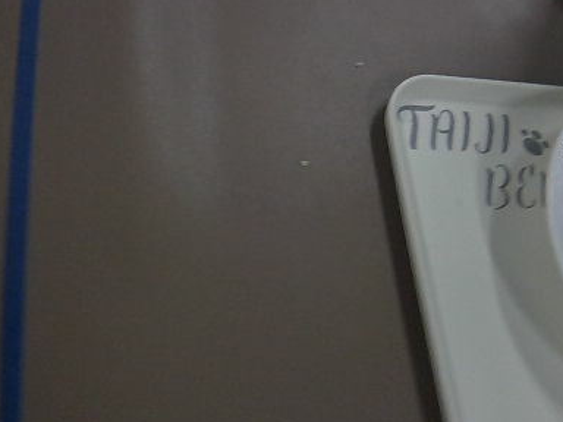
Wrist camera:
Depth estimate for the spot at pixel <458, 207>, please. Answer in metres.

The depth is 0.415 metres.

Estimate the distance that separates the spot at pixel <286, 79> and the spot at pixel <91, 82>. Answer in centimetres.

About 11.4 centimetres apart.

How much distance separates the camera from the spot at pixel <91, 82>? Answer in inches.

Estimated at 14.5 inches.

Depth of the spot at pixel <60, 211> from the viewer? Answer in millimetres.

It's about 340 millimetres away.

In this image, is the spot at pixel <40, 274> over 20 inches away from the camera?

no

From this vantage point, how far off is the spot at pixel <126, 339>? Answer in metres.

The camera is 0.329 metres from the spot at pixel <126, 339>.

